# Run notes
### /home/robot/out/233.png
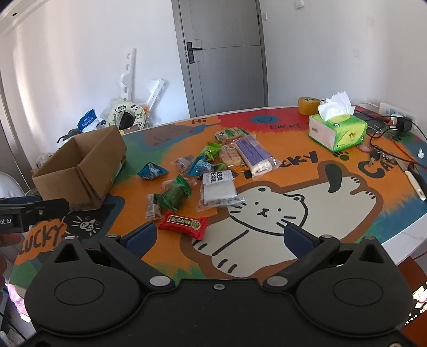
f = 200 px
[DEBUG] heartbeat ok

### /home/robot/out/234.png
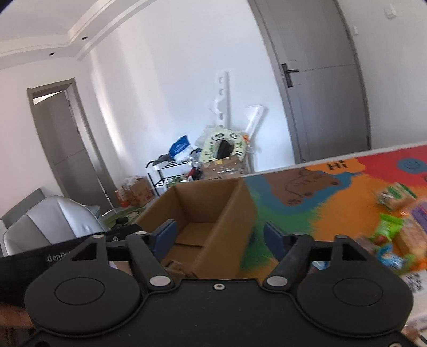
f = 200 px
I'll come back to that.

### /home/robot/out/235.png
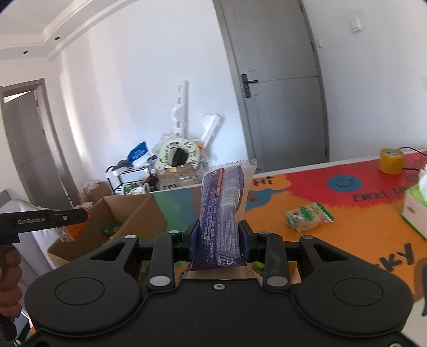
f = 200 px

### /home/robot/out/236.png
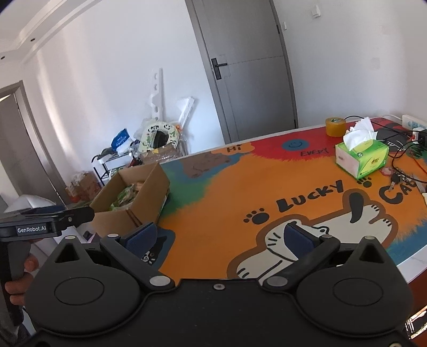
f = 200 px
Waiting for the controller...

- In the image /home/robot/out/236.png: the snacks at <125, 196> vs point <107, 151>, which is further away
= point <107, 151>
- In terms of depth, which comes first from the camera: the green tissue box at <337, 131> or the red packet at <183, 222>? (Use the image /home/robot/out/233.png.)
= red packet
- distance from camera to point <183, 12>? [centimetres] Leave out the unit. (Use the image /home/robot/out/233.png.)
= 147.4
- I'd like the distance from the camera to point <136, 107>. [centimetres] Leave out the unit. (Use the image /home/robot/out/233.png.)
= 164.8
